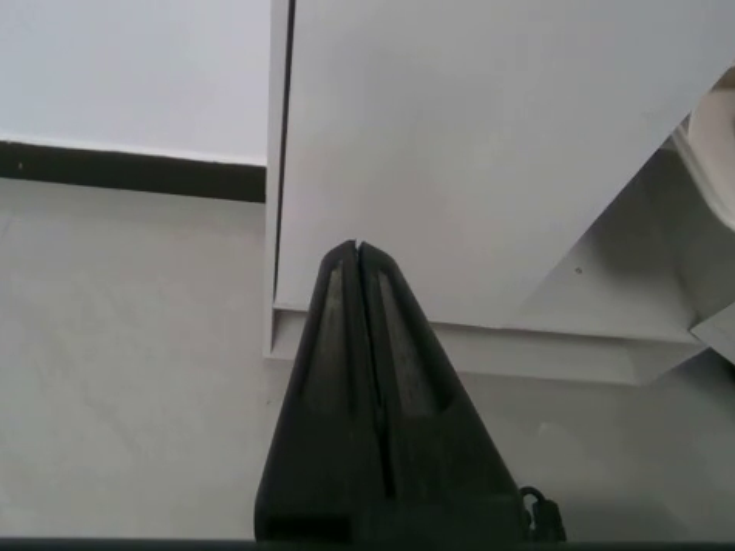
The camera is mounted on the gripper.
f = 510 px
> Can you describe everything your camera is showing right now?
My black gripper fingers point up the middle of the view, with their tips close together. Behind them is a white cabinet-like unit standing on a pale floor, next to a white wall with a dark strip along its base. A rounded, light-coloured object is partly visible at the right edge, and a small black item is near the bottom.
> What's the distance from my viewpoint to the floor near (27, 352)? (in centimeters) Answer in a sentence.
It's roughly 47.8 cm from the lens.
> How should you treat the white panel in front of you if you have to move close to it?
Approach slowly and avoid scraping it.
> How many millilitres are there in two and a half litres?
2,500 millilitres
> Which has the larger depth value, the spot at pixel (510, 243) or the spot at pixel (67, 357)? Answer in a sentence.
The spot at pixel (67, 357), it's more distant.
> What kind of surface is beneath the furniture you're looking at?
It's a pale, greyish floor with a smooth look.
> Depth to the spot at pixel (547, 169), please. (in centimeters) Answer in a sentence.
I'd estimate 30.5 cm.
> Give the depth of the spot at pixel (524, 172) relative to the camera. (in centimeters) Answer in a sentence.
The depth is 30.7 cm.
